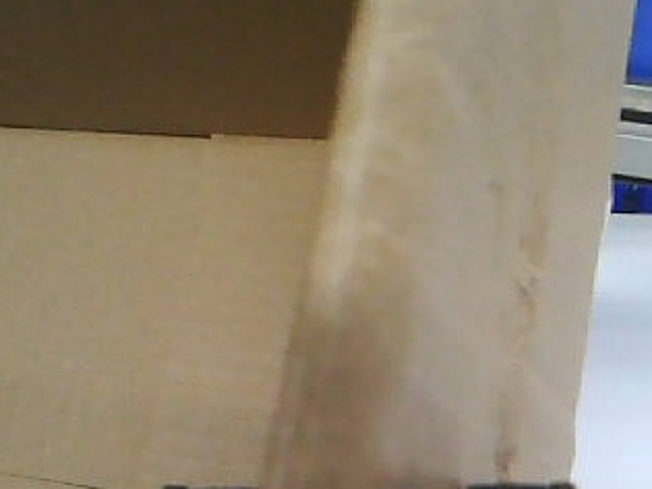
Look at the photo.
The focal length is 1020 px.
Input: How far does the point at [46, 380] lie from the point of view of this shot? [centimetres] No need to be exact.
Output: Around 36 centimetres
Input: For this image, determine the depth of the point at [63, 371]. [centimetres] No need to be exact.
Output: Around 36 centimetres
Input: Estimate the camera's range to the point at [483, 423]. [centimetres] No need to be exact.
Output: Around 12 centimetres
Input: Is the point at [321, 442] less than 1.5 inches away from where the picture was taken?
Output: No
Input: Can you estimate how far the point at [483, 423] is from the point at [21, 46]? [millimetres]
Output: Around 250 millimetres
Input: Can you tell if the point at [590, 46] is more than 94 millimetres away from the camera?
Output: Yes
